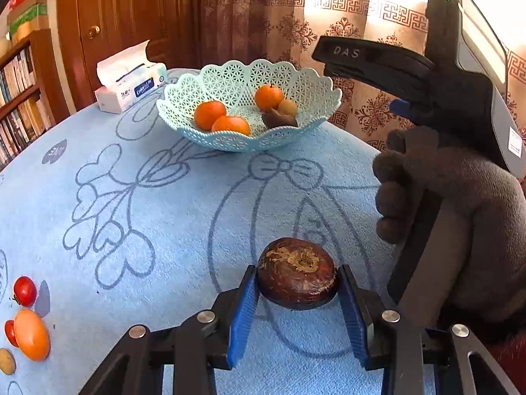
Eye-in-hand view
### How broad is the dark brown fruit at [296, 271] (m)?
Close to 0.039 meters.

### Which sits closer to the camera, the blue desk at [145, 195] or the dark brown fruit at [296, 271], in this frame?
The dark brown fruit is the nearer one.

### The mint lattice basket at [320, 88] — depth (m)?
I'd estimate 0.291 meters.

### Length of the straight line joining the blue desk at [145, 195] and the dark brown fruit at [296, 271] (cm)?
About 17.8 centimeters.

